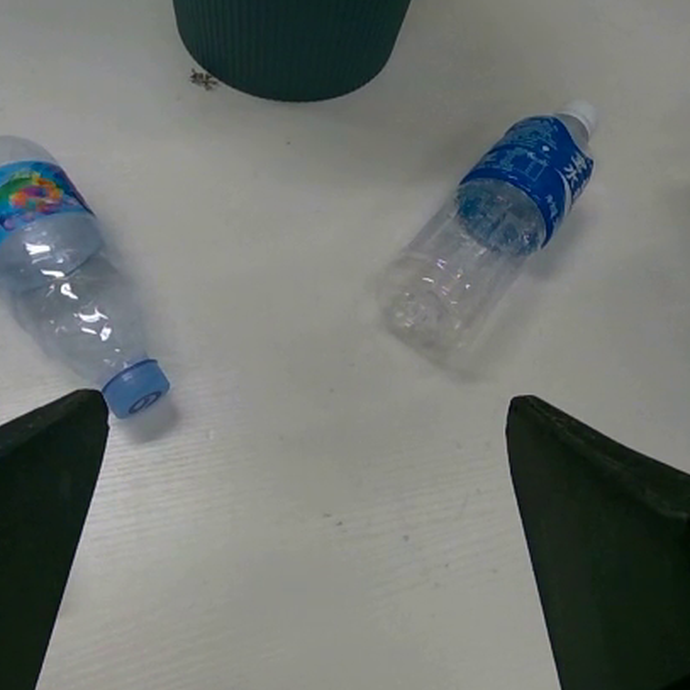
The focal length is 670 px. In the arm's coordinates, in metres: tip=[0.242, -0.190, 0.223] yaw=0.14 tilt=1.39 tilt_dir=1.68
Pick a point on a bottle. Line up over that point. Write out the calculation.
Bottle: pixel (22, 219)
Spot straight below the gripper: (247, 565)
Gap right in the picture ≈ -0.125 m
Gap up in the picture ≈ 0.149 m
Picture right, in the arm's axes = (cos(yaw), sin(yaw)) = (cos(0.14), sin(0.14)) = (0.990, 0.140)
Picture up, in the arm's axes = (-sin(yaw), cos(yaw)) = (-0.140, 0.990)
Move = gap right × picture right + gap up × picture up = -0.125 × (0.990, 0.140) + 0.149 × (-0.140, 0.990) = (-0.145, 0.130) m
New position = tip + move = (0.242, -0.190) + (-0.145, 0.130) = (0.097, -0.060) m
Length of the move = √((-0.145)² + 0.130²) = 0.195 m
Lined up already (within 0.02 m)? 0.195 ≥ 0.02, so no
